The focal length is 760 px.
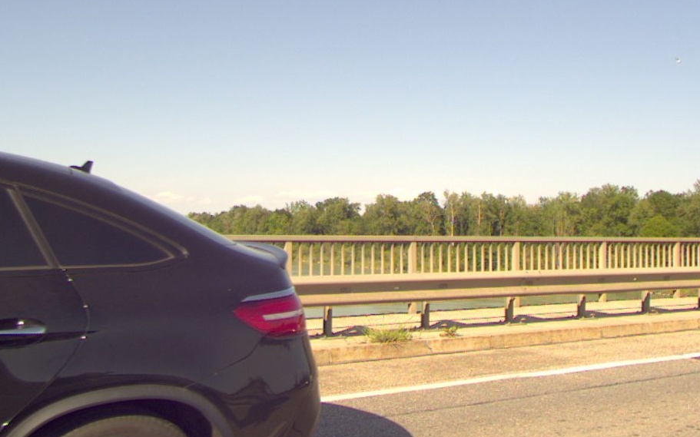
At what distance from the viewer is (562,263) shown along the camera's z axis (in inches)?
466

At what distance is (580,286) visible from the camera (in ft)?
32.3

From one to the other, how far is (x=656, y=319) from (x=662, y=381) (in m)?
3.40

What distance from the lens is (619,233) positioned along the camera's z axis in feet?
41.2

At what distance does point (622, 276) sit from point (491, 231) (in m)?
1.82

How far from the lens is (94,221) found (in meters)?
2.71

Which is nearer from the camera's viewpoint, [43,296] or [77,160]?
[43,296]

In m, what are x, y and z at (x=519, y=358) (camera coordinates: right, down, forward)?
(1.72, 1.37, 7.82)

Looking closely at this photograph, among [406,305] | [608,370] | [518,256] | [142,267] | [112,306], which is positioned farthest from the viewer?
[518,256]

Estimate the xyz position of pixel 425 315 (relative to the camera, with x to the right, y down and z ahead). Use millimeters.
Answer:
(919, 1151, 9413)

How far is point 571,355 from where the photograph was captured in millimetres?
8061

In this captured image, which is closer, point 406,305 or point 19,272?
point 19,272

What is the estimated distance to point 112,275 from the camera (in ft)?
8.64

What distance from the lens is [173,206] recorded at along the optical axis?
9.80ft

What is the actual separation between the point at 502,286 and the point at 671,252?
559 cm

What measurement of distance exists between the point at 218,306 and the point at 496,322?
22.3ft

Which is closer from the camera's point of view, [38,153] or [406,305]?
[38,153]

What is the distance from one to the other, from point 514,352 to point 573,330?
1619 millimetres

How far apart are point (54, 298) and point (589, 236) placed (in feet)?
35.2

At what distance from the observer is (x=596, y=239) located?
12.2 metres

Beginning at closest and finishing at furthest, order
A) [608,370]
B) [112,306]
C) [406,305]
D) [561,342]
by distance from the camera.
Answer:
[112,306], [608,370], [561,342], [406,305]

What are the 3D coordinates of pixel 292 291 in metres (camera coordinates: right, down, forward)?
(-0.23, 0.28, 2.99)

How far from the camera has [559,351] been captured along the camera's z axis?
8142mm
